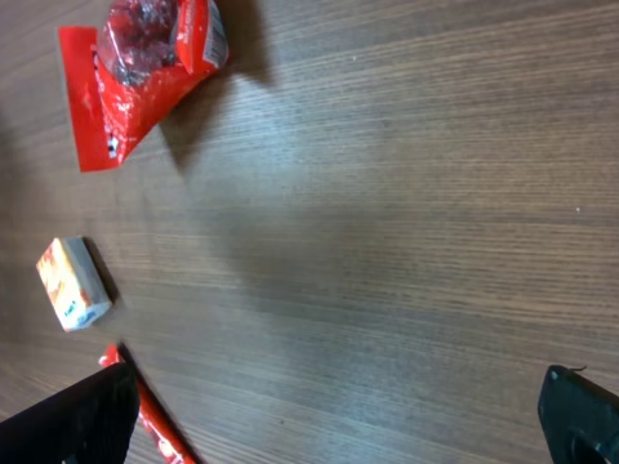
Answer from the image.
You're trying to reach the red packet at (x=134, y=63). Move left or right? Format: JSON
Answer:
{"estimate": "left"}
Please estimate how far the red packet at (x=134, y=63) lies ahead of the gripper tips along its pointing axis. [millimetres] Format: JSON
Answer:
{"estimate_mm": 217}
